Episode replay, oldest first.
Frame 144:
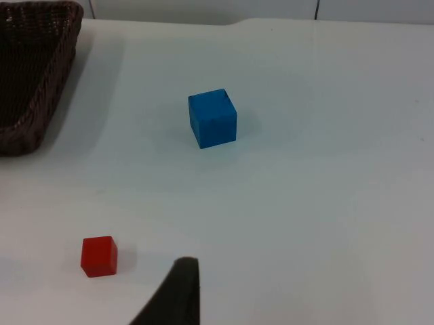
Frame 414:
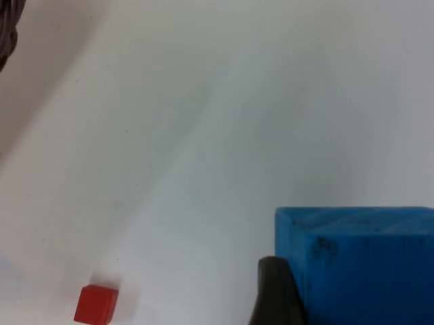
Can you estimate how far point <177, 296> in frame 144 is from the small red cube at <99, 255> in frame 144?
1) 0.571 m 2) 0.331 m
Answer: 2)
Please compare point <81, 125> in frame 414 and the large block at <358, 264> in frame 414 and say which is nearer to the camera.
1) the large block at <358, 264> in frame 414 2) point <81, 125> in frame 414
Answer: 1)
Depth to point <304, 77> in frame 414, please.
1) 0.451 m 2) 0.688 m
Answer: 1)
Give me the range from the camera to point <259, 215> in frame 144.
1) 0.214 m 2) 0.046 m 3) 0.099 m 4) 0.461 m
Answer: 4)
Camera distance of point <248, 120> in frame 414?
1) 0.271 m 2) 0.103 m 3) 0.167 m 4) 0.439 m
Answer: 4)
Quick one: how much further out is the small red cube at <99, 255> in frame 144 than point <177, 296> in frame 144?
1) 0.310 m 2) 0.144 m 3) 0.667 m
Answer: 1)
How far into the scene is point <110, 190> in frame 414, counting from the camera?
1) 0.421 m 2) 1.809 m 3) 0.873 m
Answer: 1)
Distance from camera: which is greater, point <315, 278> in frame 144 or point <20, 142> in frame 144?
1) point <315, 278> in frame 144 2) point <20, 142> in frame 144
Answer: 2)
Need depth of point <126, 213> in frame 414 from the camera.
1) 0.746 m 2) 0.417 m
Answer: 2)
